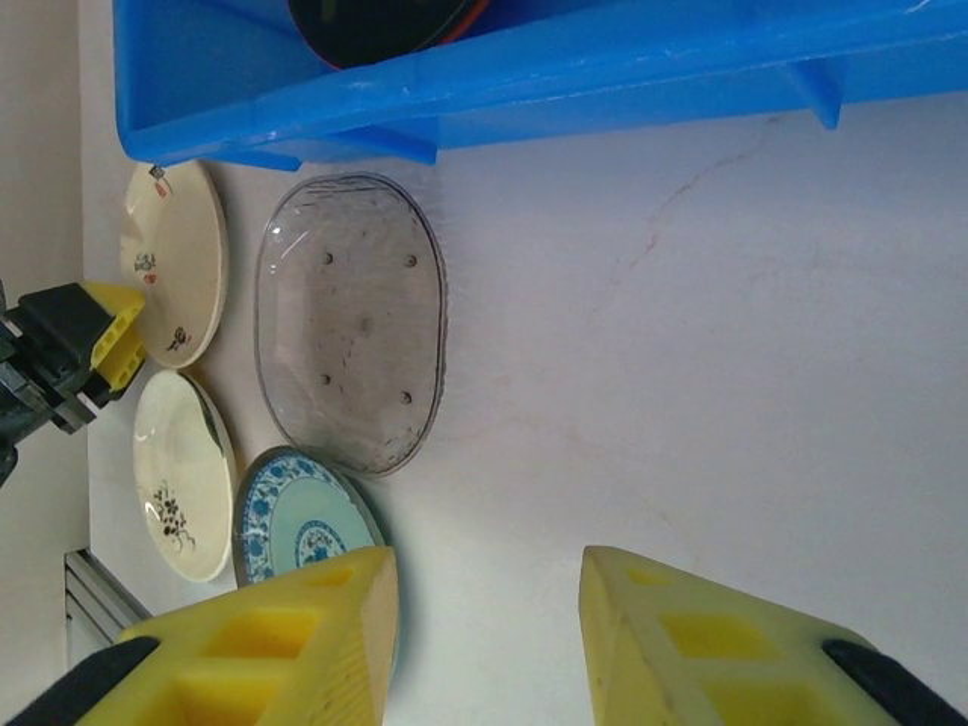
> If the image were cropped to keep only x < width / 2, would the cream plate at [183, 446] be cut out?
no
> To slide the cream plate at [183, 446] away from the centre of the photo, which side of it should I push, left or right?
right
